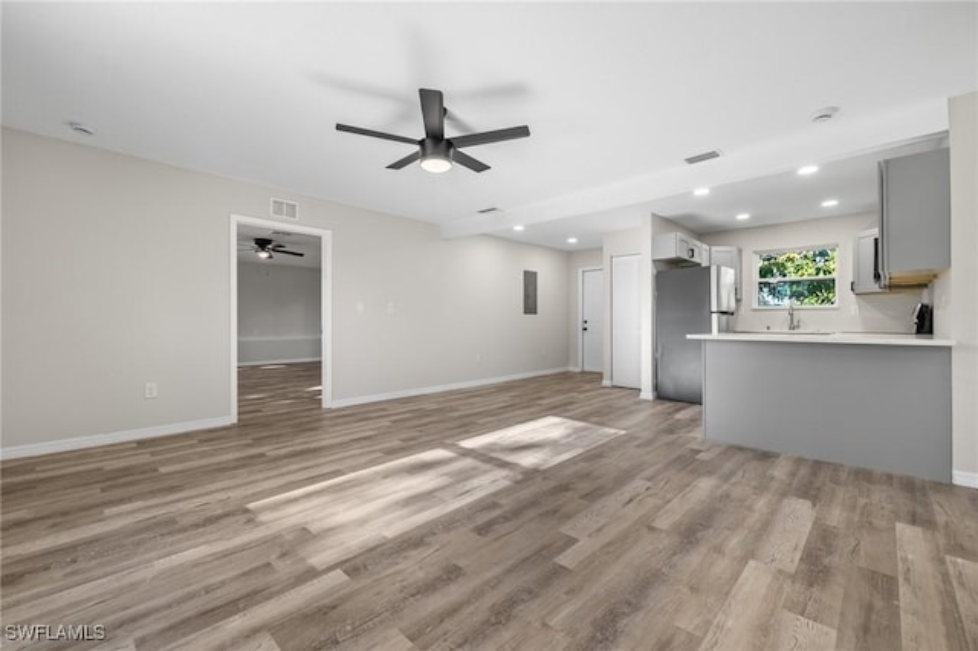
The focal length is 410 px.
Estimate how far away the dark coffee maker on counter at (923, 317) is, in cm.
440.2
